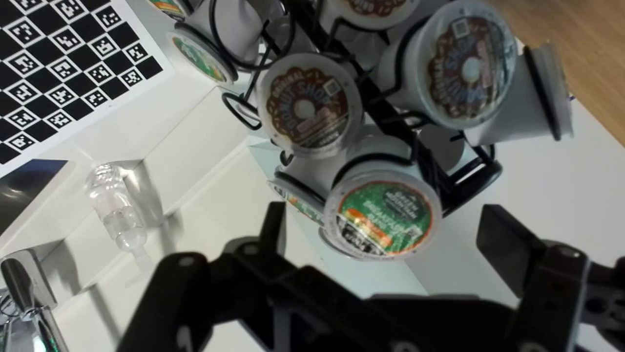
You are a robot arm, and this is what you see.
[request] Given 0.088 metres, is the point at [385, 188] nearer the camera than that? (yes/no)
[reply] no
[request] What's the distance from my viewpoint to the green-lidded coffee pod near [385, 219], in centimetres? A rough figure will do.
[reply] 15
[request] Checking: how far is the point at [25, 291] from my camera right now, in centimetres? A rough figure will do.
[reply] 60
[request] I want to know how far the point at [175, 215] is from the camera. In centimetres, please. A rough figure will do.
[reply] 61
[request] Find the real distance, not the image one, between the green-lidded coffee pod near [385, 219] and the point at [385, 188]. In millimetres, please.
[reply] 15
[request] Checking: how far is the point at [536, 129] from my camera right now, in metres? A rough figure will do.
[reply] 0.17
